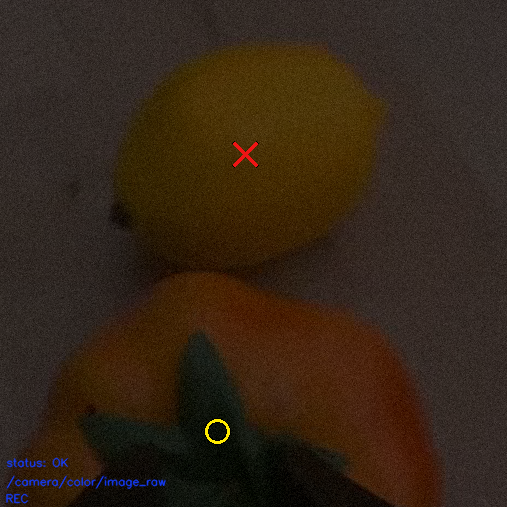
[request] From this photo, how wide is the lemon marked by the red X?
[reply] 2.3 inches, roughly.
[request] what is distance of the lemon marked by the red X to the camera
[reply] That's 5.8 inches.
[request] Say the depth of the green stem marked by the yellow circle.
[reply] The camera is 4.2 inches from the green stem marked by the yellow circle.
